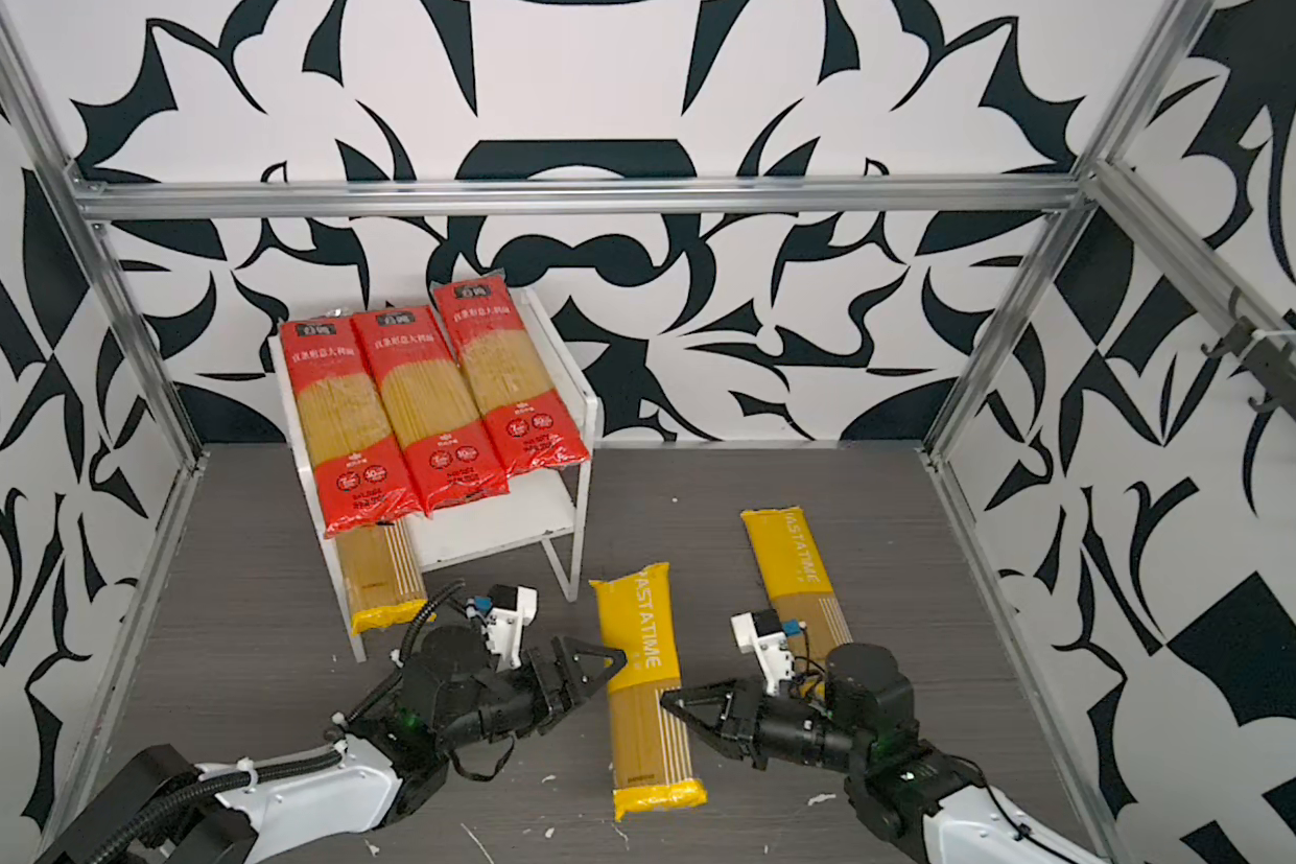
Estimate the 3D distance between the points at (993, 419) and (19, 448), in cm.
128.4
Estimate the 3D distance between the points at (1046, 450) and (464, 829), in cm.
88.5
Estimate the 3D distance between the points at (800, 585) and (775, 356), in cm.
35.4
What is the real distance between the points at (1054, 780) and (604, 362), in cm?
77.5
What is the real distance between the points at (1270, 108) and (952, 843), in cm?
73.7
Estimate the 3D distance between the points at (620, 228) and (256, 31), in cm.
46.5
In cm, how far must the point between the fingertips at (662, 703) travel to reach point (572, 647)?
12.0
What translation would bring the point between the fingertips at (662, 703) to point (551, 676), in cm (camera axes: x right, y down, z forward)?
-11.2, -3.8, -5.9
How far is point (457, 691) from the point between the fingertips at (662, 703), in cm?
23.5
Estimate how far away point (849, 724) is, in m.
0.668
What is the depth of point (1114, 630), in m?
0.915
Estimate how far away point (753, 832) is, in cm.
86.6
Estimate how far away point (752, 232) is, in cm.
102.5
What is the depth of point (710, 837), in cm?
86.2
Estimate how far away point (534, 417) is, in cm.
75.9
